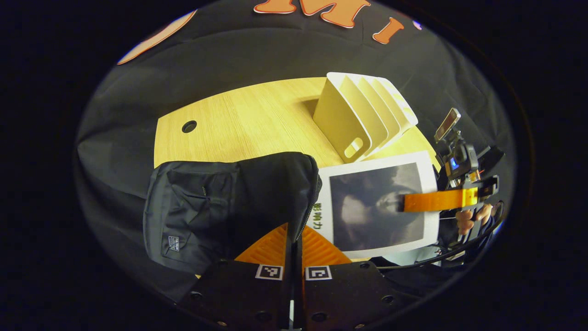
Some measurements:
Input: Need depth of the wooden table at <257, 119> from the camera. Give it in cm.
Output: 41.8 cm
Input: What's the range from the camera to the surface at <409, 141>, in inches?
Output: 20.5 in
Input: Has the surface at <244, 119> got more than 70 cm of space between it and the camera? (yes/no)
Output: no
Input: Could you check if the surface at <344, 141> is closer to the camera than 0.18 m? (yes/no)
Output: no
